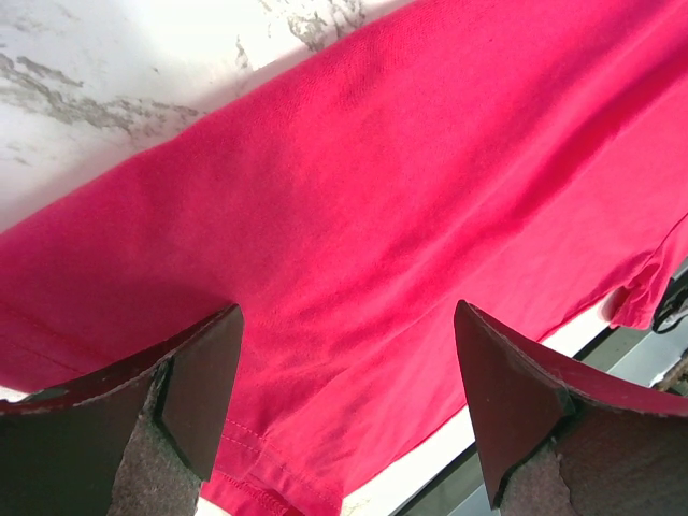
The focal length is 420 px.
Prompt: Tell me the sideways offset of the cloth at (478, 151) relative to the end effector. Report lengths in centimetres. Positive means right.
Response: 5.5

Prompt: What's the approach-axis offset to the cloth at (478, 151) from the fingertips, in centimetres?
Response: 6.5

